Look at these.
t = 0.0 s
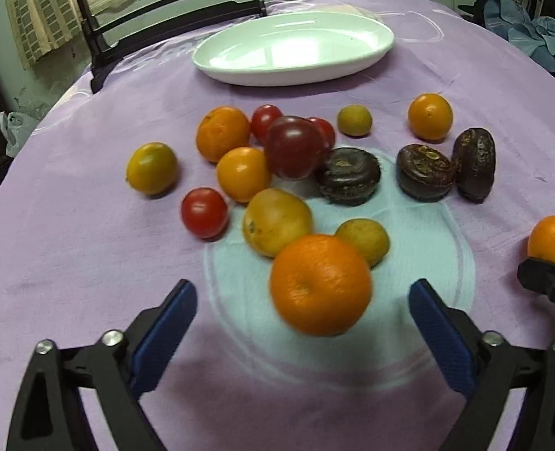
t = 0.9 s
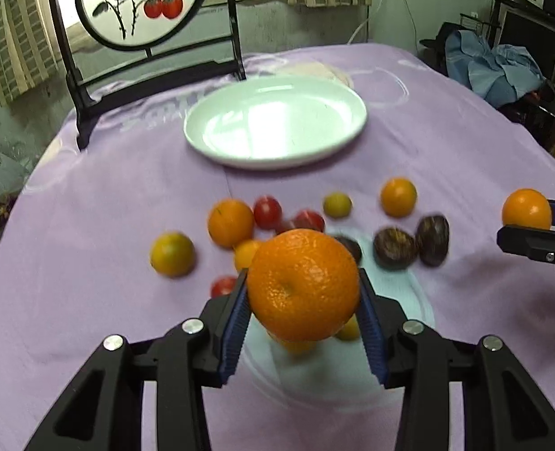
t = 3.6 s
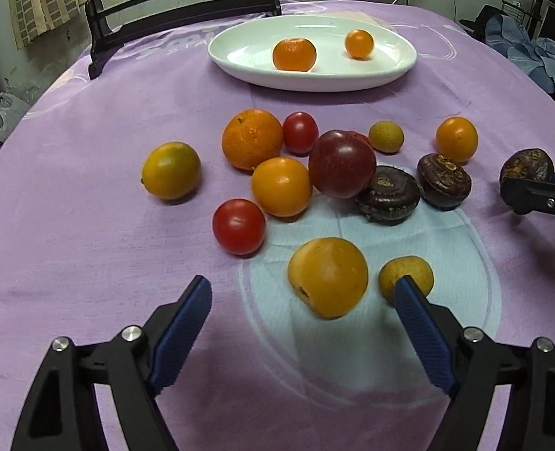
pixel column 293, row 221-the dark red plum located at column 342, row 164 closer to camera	the dark red plum located at column 342, row 164
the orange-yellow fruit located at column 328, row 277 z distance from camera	11.4 cm
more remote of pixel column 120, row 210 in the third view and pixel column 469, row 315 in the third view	pixel column 120, row 210 in the third view
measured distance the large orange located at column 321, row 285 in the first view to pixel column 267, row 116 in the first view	13.9 cm
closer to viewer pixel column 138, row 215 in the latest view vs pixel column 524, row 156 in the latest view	pixel column 524, row 156 in the latest view
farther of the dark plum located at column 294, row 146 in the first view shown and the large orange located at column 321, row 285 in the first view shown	the dark plum
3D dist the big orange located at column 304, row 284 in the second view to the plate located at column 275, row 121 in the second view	33.5 cm
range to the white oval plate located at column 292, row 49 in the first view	30.8 cm
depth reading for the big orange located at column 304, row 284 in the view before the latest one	9.1 cm
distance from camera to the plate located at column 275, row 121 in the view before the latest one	38.0 cm
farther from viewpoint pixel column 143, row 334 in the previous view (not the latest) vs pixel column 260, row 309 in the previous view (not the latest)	pixel column 143, row 334 in the previous view (not the latest)
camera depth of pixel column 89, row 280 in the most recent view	14.8 cm
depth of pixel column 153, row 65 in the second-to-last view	89.9 cm
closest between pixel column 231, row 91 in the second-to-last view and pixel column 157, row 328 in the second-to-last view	pixel column 157, row 328 in the second-to-last view
